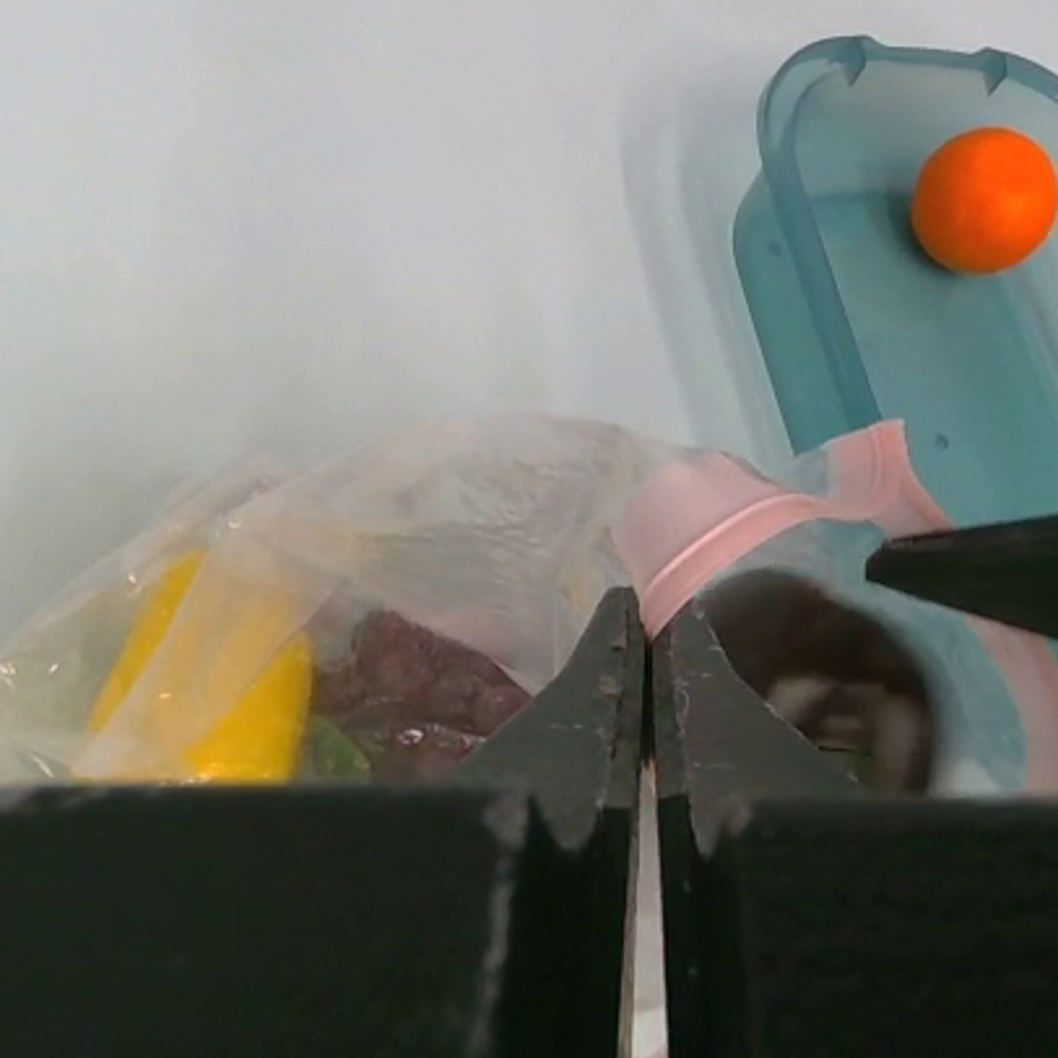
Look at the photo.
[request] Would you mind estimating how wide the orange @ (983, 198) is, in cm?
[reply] 7.4 cm.
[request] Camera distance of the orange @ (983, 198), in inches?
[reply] 21.0 in.
